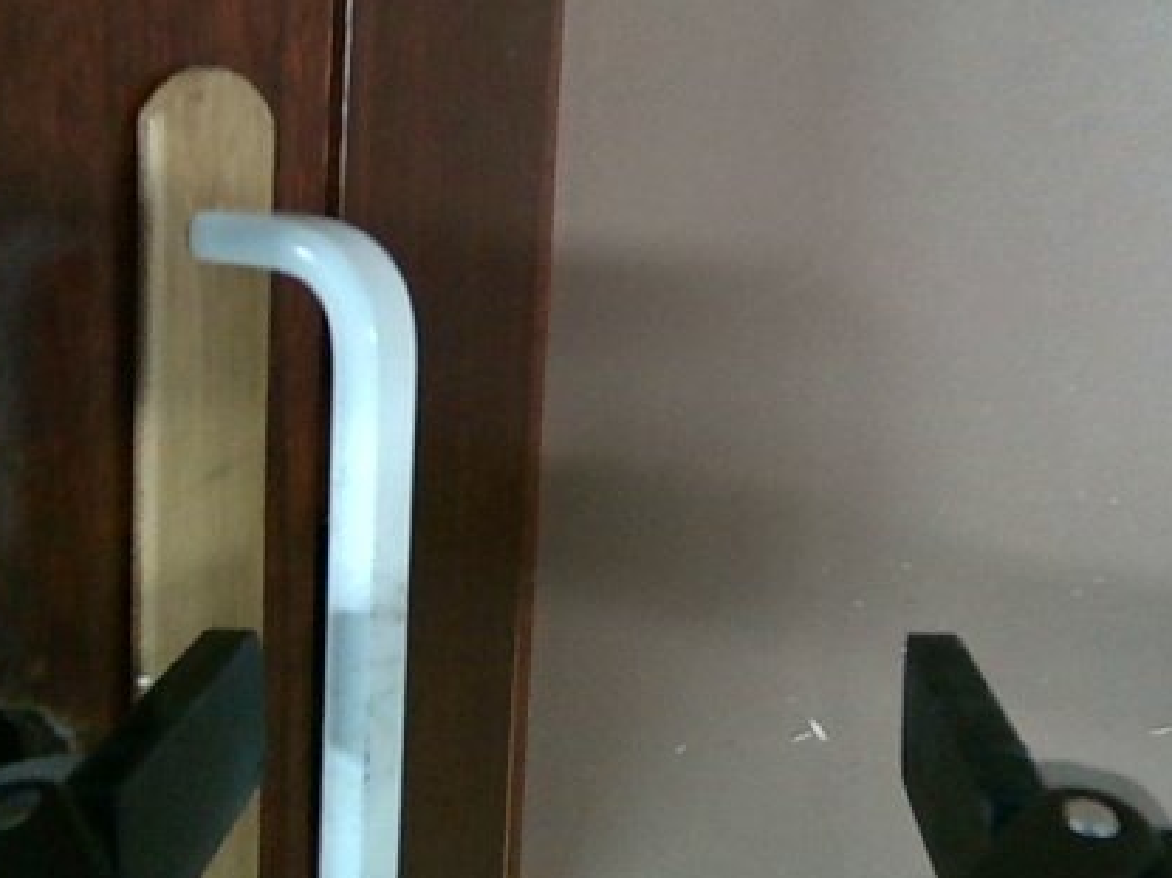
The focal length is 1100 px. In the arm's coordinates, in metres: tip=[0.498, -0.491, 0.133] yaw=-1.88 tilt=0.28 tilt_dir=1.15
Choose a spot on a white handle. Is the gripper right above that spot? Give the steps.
White handle: pixel (362, 292)
Going straight down, the gripper lands at: (752, 475)
Gap right in the image ≈ -0.025 m
Gap up in the image ≈ 0.061 m
Image right, in the arm's axes = (cos(yaw), sin(yaw)) = (cos(-1.88), sin(-1.88)) = (-0.304, -0.953)
Image up, in the arm's axes = (-sin(yaw), cos(yaw)) = (0.953, -0.304)
Move = gap right * image right + gap up * image up = -0.025 * (-0.304, -0.953) + 0.061 * (0.953, -0.304) = (0.066, 0.005) m
Target = tip + move = (0.498, -0.491) + (0.066, 0.005) = (0.564, -0.486) m
Length of the move = sqrt(0.066^2 + 0.005^2) = 0.066 m
Lined up (within 0.02 m)? 0.066 >= 0.02, so no
